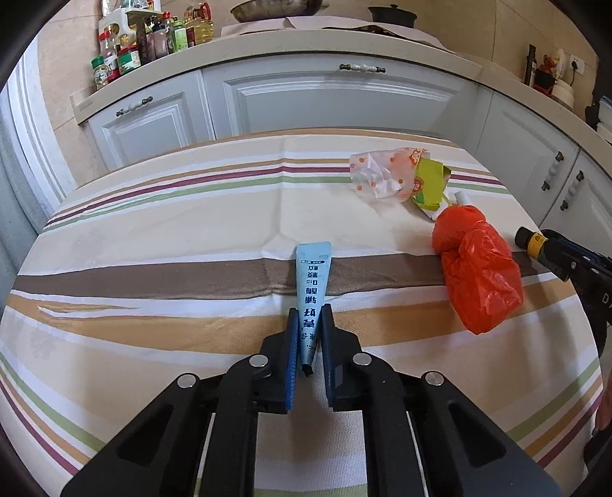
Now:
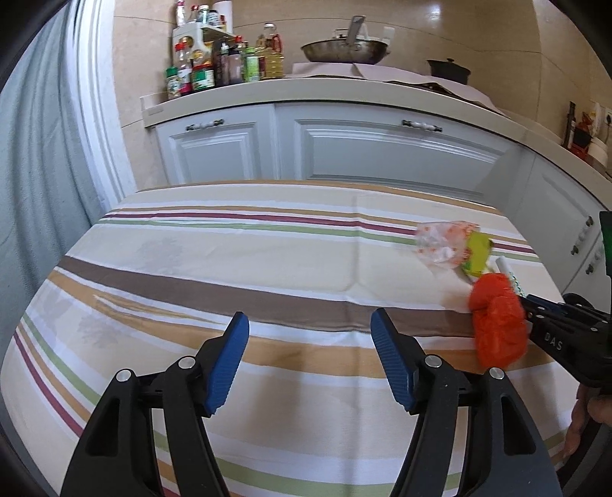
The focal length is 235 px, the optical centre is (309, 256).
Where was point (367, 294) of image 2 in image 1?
[290, 245]
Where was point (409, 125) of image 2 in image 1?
[348, 69]
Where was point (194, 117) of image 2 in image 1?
[123, 101]
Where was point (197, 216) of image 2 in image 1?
[121, 198]
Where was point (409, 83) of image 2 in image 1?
[346, 28]
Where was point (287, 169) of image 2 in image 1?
[223, 133]
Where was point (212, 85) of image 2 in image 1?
[139, 65]
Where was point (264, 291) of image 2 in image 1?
[174, 262]
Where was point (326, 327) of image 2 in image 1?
[240, 294]
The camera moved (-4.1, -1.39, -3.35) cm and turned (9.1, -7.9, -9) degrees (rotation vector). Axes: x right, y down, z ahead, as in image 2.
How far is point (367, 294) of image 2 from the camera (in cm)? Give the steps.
Match in image 1: (290, 245)
Lens distortion: small
With the camera's turn undone = (290, 245) rotated by (-9.1, 7.9, 9) degrees = (321, 282)
Disparity in x = 321 - 367 = -46 px
Pixels from centre = 321 - 309 = 12 px
Depth = (focal length * move right - pixels from centre * move ahead) / disparity = (235 * (-4.1) - 12 * (-3.35)) / (-46) = (-963.5 - (-40.2)) / (-46) = -923.3 / (-46) = 20.1 cm
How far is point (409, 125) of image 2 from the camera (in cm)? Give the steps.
Match in image 1: (348, 69)
Lens distortion: too large to triangulate
Estimated depth: about 50.2 cm
